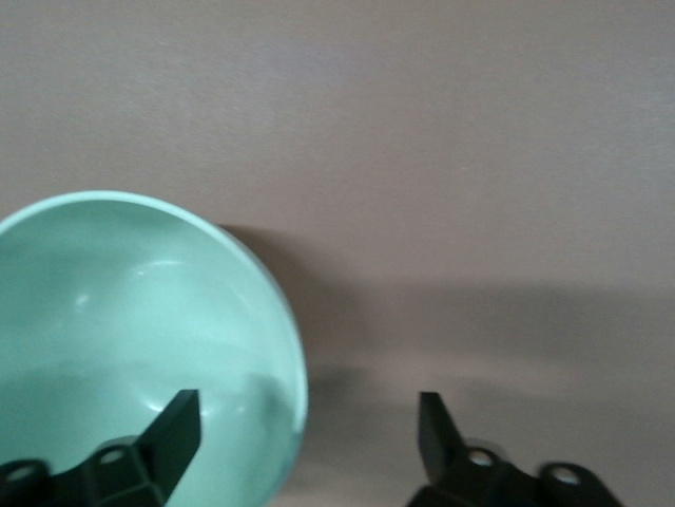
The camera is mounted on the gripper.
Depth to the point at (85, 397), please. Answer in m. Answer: ~0.190 m.
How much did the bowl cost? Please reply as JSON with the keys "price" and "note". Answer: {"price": null, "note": "The photo can't show what the bowl cost."}
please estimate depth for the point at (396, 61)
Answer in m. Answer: ~0.175 m.
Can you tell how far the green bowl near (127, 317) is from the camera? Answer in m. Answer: ~0.194 m.
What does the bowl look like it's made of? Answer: It seems to be made of smooth, shiny plastic or glazed ceramic.
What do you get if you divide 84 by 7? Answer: 84 divided by 7 is 12.
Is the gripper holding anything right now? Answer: No, its two fingers are apart with nothing gripped between them.
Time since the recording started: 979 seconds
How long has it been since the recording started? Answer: It has been 979 seconds since the recording started.
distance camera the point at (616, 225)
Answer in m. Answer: ~0.176 m.
